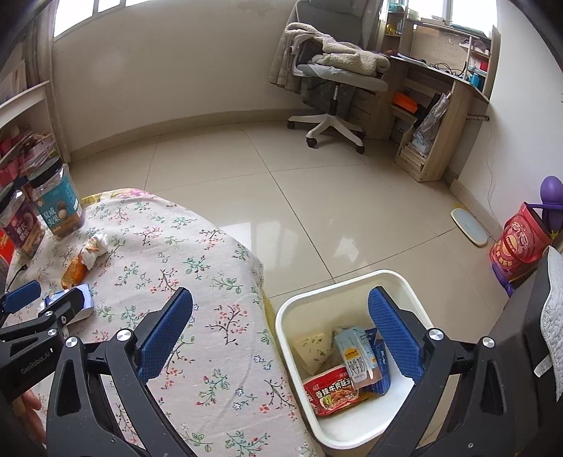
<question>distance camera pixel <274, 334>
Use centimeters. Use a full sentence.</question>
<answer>Seen from the camera, pixel <274, 334> lies at a depth of 26.2 cm.</answer>
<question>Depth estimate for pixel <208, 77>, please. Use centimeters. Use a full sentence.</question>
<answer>Pixel <208, 77> has a depth from the camera of 113.2 cm.</answer>
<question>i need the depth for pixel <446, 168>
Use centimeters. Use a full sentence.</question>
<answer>In this image, the depth of pixel <446, 168> is roughly 114.3 cm.</answer>
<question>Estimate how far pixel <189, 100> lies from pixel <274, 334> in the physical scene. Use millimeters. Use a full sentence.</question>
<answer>The distance from pixel <274, 334> to pixel <189, 100> is 1531 mm.</answer>
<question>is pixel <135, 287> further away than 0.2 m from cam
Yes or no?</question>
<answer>Yes.</answer>
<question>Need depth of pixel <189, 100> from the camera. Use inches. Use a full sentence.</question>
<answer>Relative to the camera, pixel <189, 100> sits at a depth of 47.4 in.</answer>
